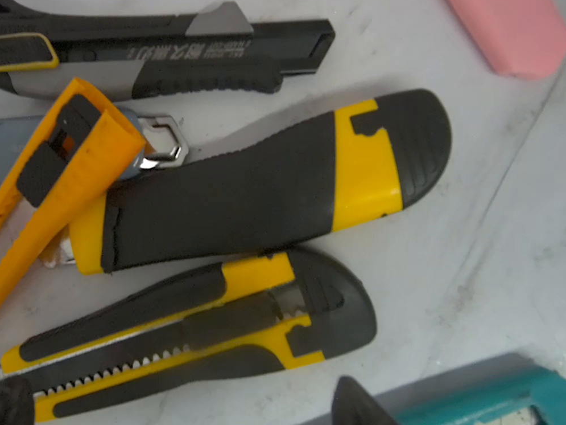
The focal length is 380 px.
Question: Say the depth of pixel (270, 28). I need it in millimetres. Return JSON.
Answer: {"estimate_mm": 148}

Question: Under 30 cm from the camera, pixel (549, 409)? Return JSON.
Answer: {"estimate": true}

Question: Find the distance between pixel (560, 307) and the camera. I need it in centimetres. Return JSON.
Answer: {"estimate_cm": 16.3}

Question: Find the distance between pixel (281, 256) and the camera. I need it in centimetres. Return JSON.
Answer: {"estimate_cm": 14.3}

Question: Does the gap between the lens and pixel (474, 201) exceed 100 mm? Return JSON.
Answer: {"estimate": true}

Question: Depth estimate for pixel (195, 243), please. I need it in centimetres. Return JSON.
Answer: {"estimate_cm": 14.3}

